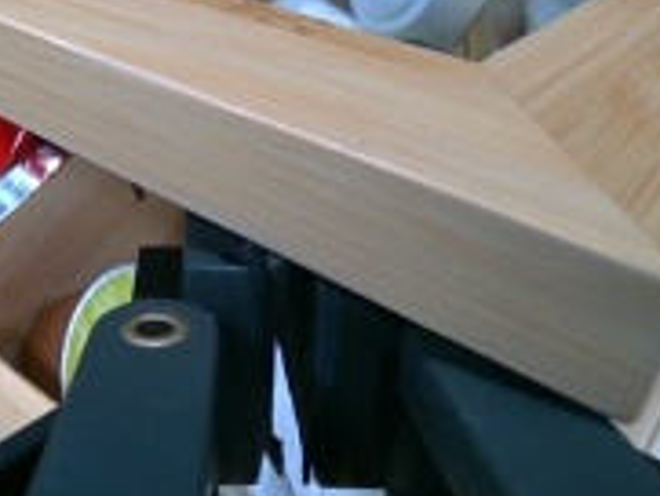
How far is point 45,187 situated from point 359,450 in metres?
0.15

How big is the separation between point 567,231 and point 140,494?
0.123 ft

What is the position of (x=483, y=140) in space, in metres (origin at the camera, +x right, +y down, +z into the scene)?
(0.014, -0.010, 0.076)

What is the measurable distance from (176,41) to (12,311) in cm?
14.4

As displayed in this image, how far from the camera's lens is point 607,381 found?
0.07m

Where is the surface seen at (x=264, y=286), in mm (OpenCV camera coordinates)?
(-7, 4, 82)

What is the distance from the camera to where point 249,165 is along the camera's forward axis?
7.7cm

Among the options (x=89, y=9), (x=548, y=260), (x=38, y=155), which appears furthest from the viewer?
(x=38, y=155)

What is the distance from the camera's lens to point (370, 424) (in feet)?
0.28

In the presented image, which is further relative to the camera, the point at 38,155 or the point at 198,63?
the point at 38,155

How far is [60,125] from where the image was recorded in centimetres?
9.0

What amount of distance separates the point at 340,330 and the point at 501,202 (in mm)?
22

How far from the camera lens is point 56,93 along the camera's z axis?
0.09m

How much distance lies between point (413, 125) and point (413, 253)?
1.3cm

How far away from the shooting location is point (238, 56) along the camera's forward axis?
0.09m

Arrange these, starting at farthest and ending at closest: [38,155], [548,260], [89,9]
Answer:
[38,155] → [89,9] → [548,260]

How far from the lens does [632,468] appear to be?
6.2 cm

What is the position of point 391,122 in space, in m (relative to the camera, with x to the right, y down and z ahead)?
(0.006, -0.012, 0.077)

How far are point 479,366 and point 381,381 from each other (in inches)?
0.48

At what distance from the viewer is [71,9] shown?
9.2 centimetres

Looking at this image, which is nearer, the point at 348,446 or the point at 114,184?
the point at 348,446

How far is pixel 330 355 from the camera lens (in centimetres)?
8.1

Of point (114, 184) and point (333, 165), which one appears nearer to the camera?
point (333, 165)
